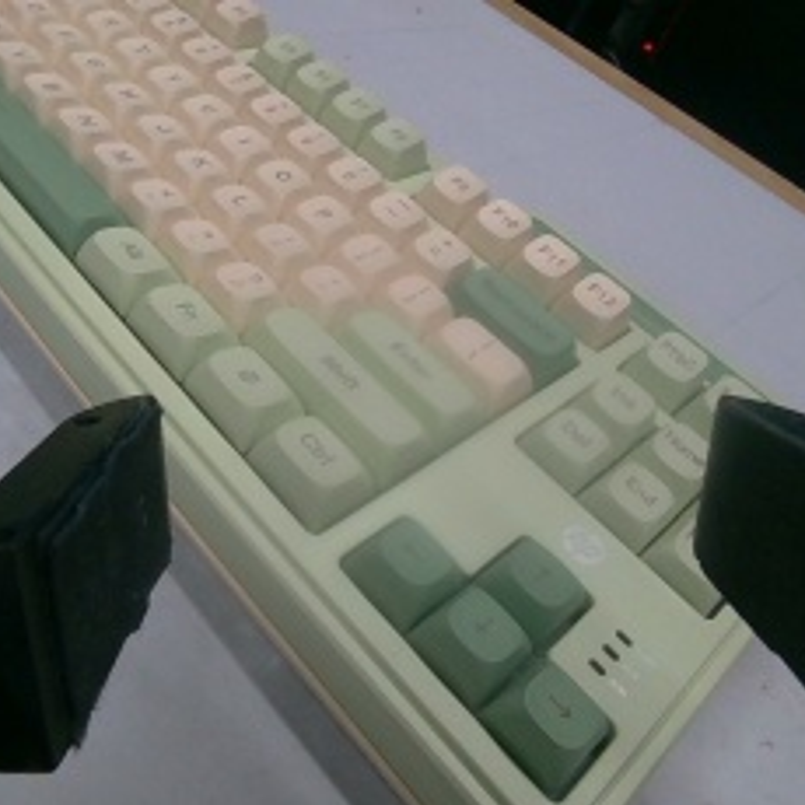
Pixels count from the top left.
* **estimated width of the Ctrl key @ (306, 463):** 1 inch
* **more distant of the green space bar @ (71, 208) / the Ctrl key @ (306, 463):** the green space bar
